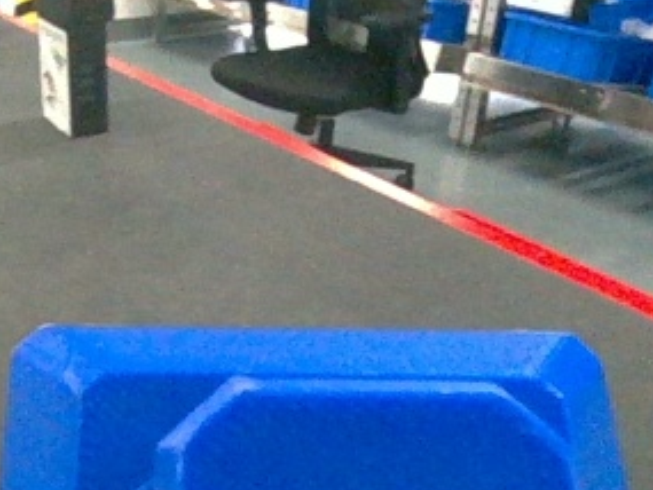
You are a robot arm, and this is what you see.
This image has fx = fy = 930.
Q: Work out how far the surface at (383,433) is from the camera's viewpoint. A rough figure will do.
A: 6cm
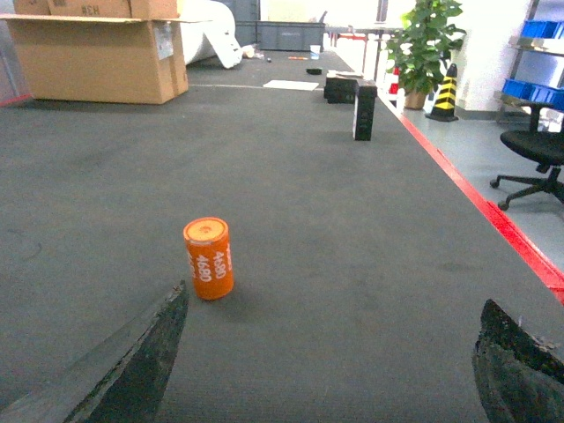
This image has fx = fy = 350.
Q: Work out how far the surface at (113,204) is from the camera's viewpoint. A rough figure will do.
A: 58cm
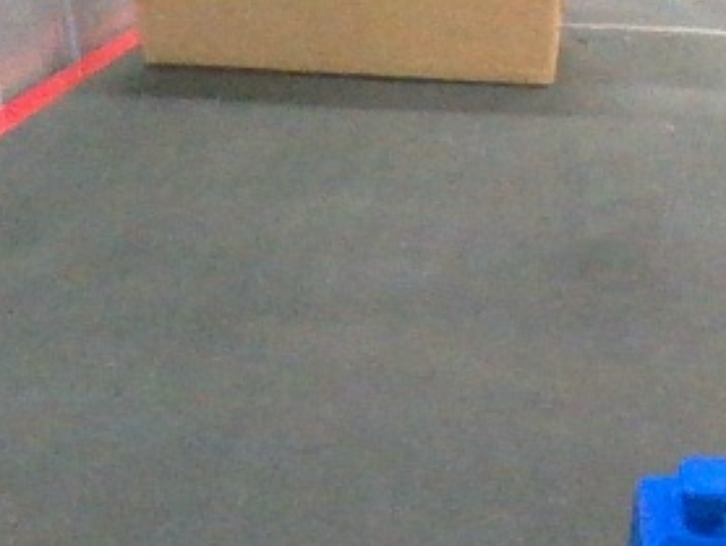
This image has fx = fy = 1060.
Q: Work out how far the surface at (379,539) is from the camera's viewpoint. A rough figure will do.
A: 46cm
